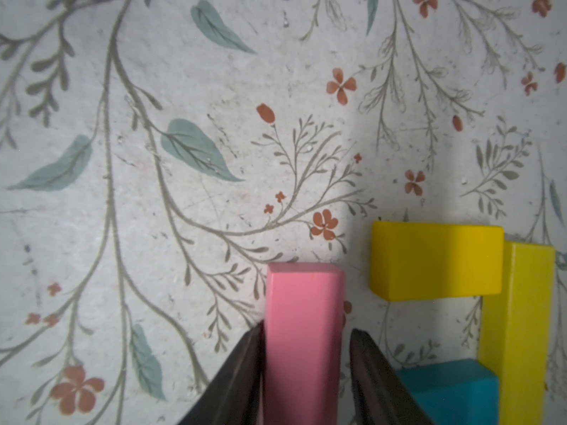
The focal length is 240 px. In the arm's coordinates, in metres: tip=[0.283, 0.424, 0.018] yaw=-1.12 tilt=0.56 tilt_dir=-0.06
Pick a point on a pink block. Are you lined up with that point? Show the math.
Pink block: at (302, 294)
Going straight down, the gripper lands at: (310, 344)
Error right in the picture: about -0.007 m
Error up in the picture: about 0.022 m
Picture right, in the arm's axes = (cos(yaw), sin(yaw)) = (cos(-1.12), sin(-1.12)) = (0.436, -0.900)
Picture up, in the arm's axes = (-sin(yaw), cos(yaw)) = (0.900, 0.436)
Move = error right * picture right + error up * picture up = -0.007 * (0.436, -0.900) + 0.022 * (0.900, 0.436) = (0.017, 0.016) m
New position = tip + move = (0.283, 0.424) + (0.017, 0.016) = (0.300, 0.440) m
Distance to move = sqrt(0.017^2 + 0.016^2) = 0.023 m
Lined up (within 0.02 m)? 0.023 >= 0.02, so no
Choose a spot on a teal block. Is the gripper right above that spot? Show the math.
Teal block: at (453, 389)
Going straight down, the gripper lands at: (310, 344)
Error right in the picture: about 0.064 m
Error up in the picture: about -0.024 m
Picture right, in the arm's axes = (cos(yaw), sin(yaw)) = (cos(-1.12), sin(-1.12)) = (0.436, -0.900)
Picture up, in the arm's axes = (-sin(yaw), cos(yaw)) = (0.900, 0.436)
Move = error right * picture right + error up * picture up = 0.064 * (0.436, -0.900) + (-0.024) * (0.900, 0.436) = (0.006, -0.068) m
New position = tip + move = (0.283, 0.424) + (0.006, -0.068) = (0.289, 0.356) m
Distance to move = sqrt(0.006^2 + (-0.068)^2) = 0.068 m
Lined up (within 0.02 m)? 0.068 >= 0.02, so no
